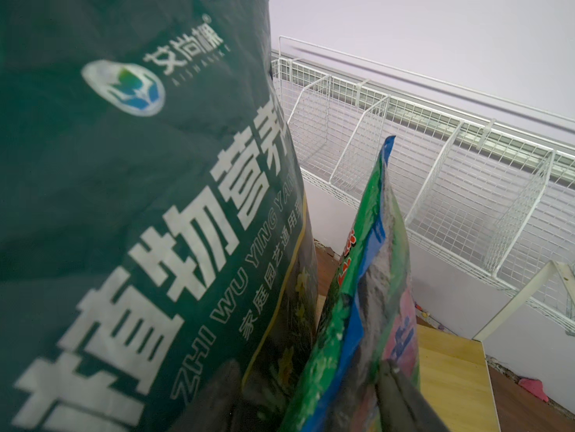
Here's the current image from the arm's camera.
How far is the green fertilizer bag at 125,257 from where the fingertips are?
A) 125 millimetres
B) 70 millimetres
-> B)
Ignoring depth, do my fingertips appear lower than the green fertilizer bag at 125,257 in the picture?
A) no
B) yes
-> B)
